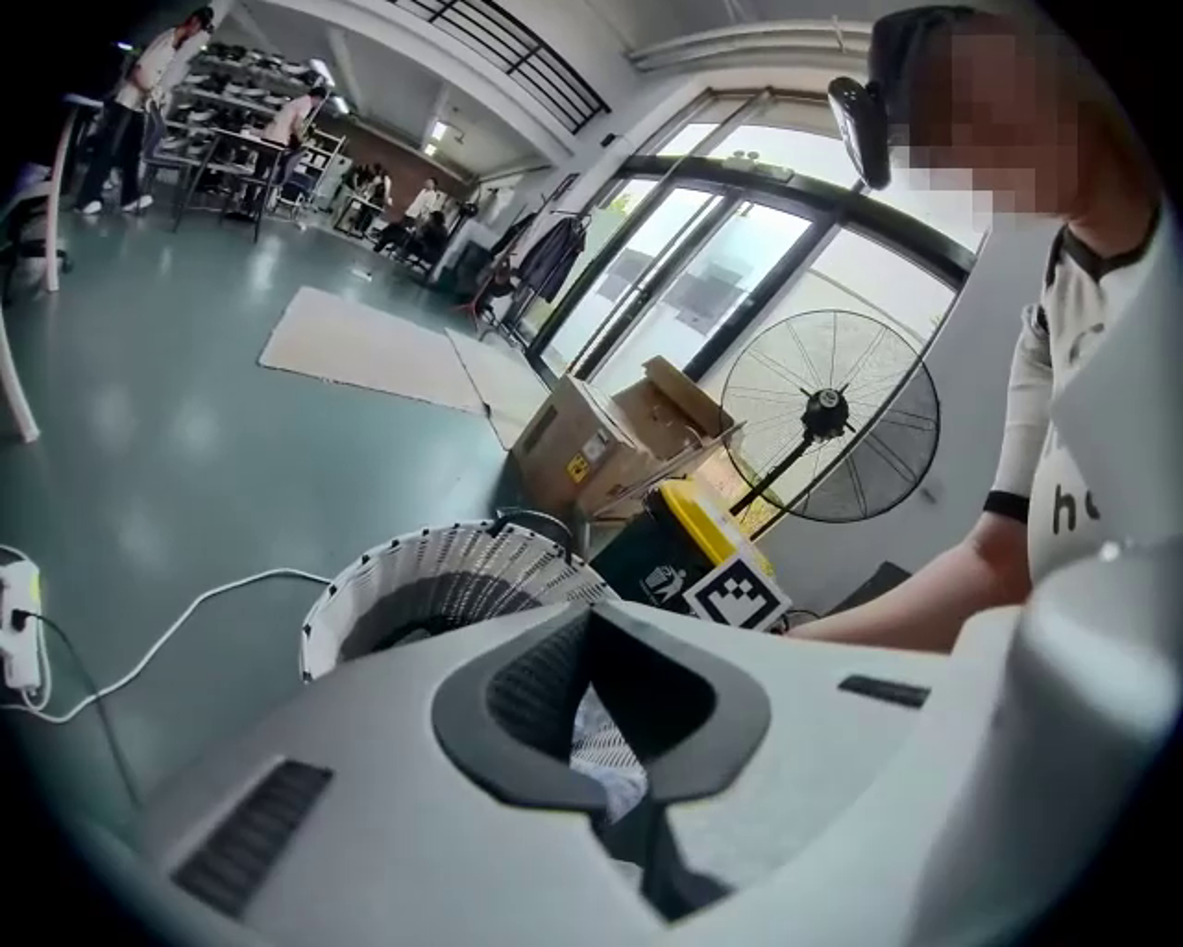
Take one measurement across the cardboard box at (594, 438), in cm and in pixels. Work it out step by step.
Actual size ≈ 87.5 cm
Edges: (521, 471), (701, 392)
Size in the image = √((701 - 521)² + (471 - 392)²) = 197 px
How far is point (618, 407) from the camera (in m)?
1.358
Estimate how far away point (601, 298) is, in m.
2.338
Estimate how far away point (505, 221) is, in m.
2.986
